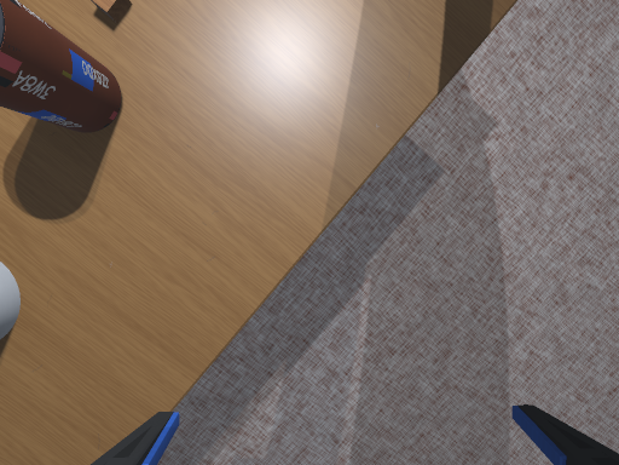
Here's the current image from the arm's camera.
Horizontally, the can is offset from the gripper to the left.
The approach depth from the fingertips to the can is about 4 in.
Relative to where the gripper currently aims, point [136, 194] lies 6 in to the left and 3 in up.
